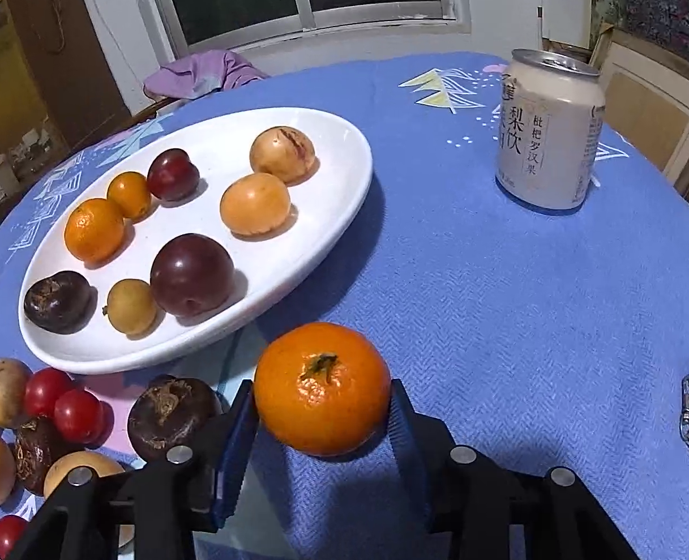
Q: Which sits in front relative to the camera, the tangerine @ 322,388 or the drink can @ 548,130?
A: the tangerine
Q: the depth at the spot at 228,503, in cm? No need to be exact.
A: 7 cm
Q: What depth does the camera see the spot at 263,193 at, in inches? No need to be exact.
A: 7 in
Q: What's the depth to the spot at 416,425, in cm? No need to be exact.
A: 9 cm
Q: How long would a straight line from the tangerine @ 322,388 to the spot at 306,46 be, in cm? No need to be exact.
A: 131 cm
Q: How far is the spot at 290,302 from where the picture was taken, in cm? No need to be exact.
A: 17 cm
